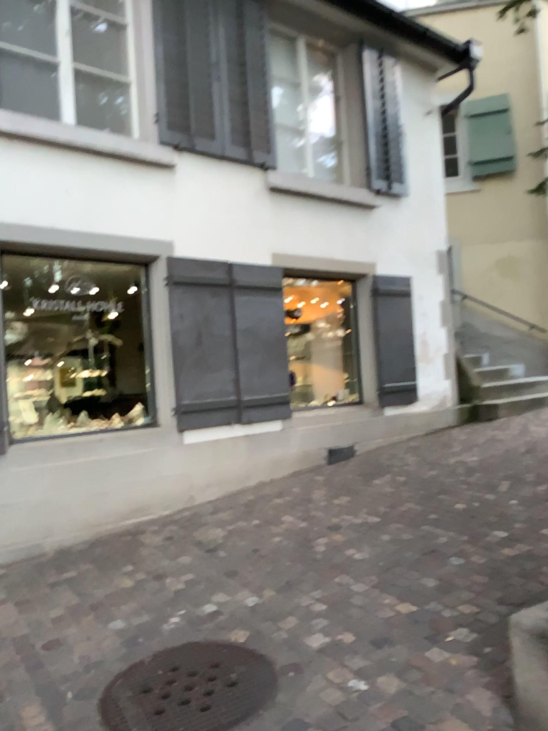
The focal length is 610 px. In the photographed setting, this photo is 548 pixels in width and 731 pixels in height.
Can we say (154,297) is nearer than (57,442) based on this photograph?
No

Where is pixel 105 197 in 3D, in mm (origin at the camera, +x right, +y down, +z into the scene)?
(-1277, -1226, 4641)

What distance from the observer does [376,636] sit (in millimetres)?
2695

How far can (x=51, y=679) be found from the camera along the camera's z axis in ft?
8.29

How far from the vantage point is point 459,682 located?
2.30 metres

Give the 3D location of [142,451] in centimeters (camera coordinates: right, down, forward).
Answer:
(-102, 73, 474)

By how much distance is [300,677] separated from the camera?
2414 mm

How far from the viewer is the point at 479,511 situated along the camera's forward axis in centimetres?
411

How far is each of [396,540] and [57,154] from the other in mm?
3571

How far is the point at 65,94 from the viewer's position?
4336 millimetres

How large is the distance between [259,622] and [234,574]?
622 mm

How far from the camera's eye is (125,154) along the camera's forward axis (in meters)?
4.62

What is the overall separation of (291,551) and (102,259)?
265 centimetres

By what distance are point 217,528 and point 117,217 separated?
8.09 ft

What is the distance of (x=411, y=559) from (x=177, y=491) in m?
2.08

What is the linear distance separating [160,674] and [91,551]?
1.74m

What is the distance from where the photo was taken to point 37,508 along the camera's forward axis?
13.7ft

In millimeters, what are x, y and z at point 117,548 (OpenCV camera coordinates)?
(-1059, 1296, 4129)

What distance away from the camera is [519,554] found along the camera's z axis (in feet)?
11.2
